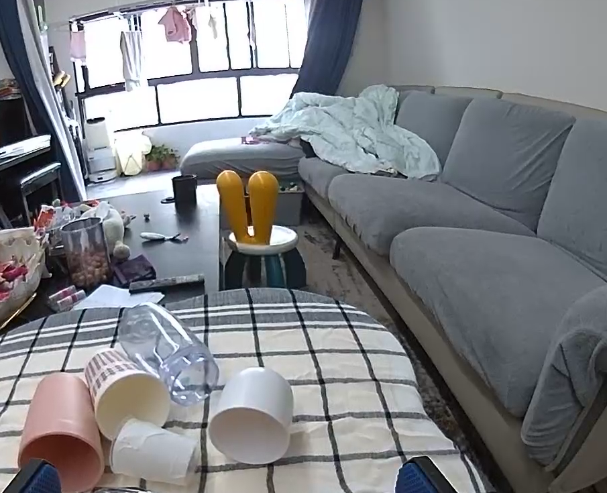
Which is nearer to us in this shot, the grey sofa located at (x=557, y=245) or the plaid-patterned cup located at (x=127, y=392)?
Comparing how far the grey sofa located at (x=557, y=245) and the plaid-patterned cup located at (x=127, y=392) are from the camera, the nearer is the plaid-patterned cup.
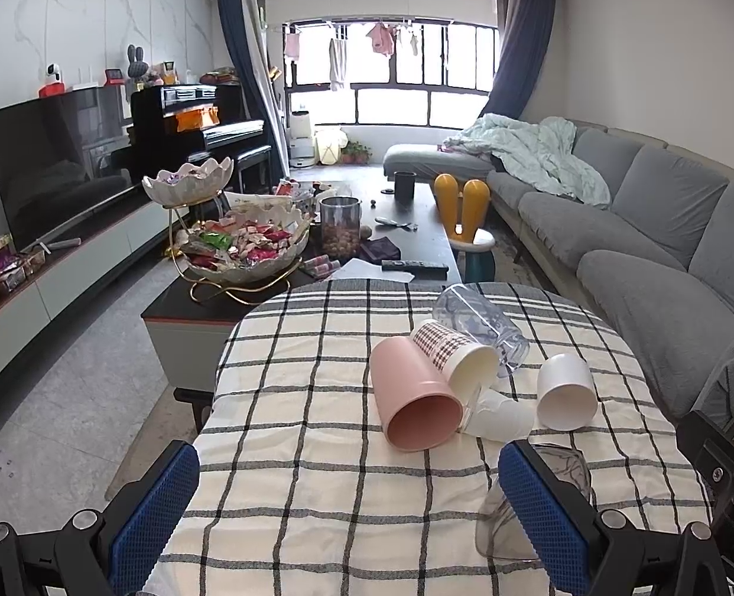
Which is nearer to us in this shot, the plaid-patterned cup located at (x=456, y=355) or the dark coffee table located at (x=412, y=216)?
Comparing how far the plaid-patterned cup located at (x=456, y=355) and the dark coffee table located at (x=412, y=216) are from the camera, the nearer is the plaid-patterned cup.
